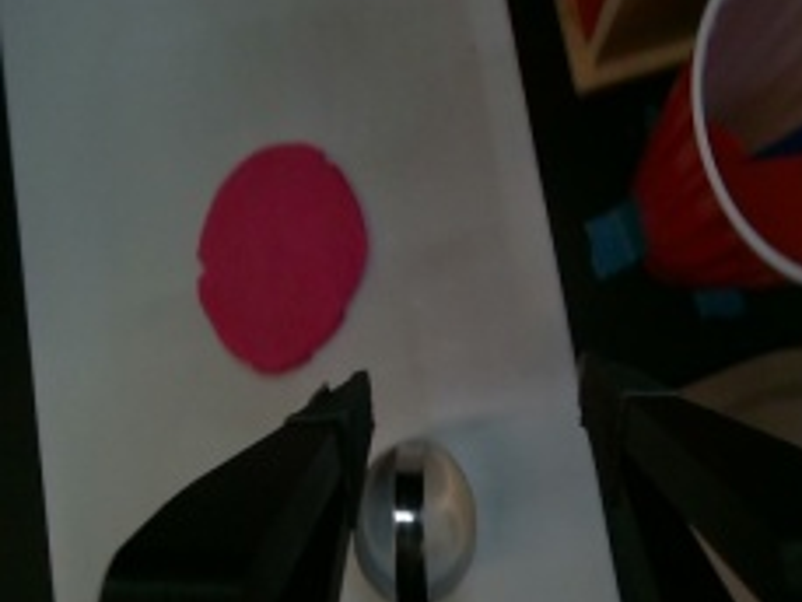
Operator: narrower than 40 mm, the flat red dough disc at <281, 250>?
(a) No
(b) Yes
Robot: (a) No
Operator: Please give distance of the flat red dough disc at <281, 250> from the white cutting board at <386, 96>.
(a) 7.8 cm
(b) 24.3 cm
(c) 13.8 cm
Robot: (a) 7.8 cm
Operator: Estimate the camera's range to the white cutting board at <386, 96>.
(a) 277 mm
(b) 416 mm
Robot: (a) 277 mm
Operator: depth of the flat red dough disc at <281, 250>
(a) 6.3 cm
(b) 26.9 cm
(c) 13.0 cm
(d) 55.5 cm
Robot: (b) 26.9 cm
